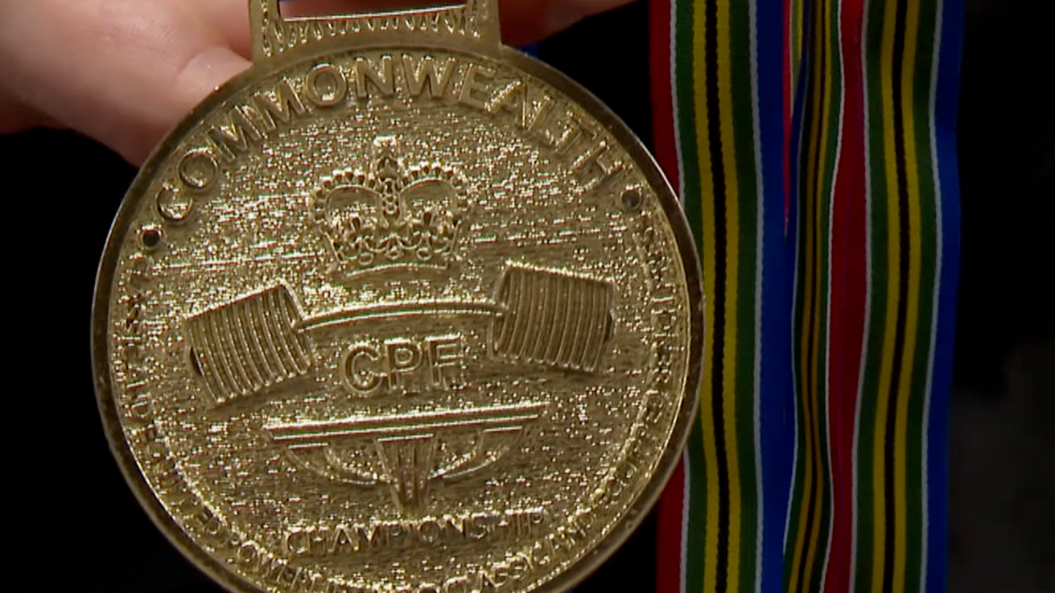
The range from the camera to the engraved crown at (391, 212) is 26 centimetres.
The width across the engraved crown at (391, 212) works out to 2 centimetres.
